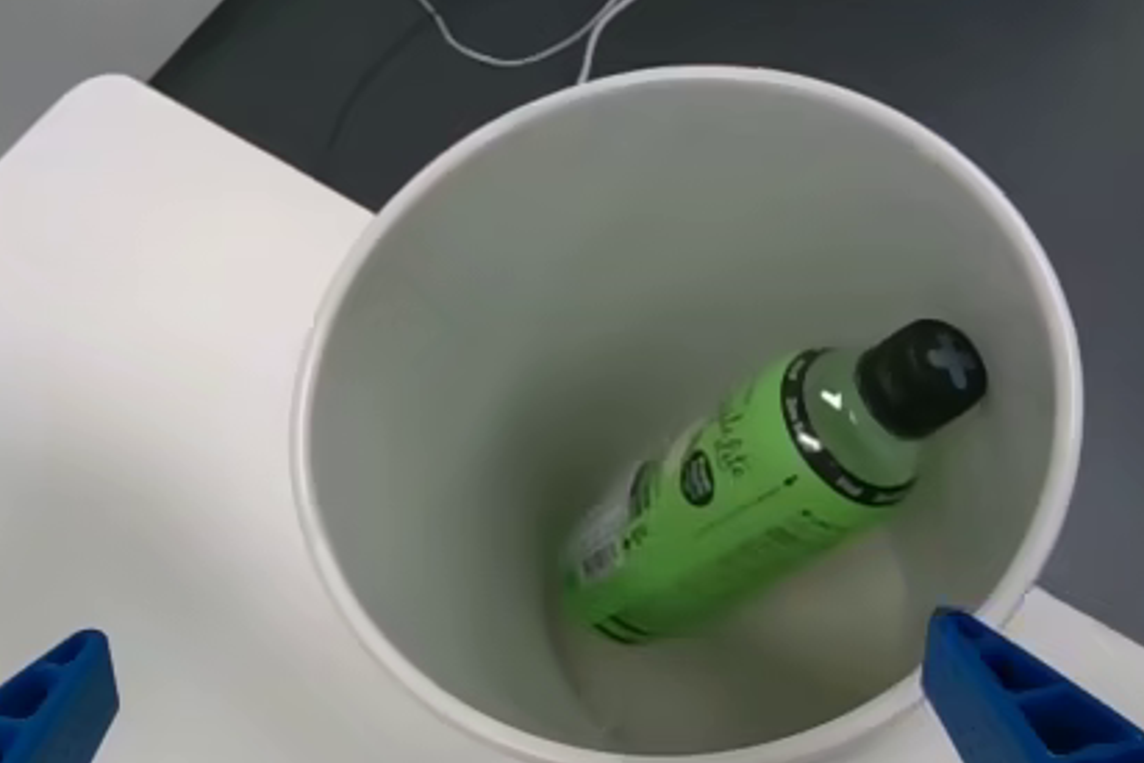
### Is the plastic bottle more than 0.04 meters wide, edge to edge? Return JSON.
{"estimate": true}

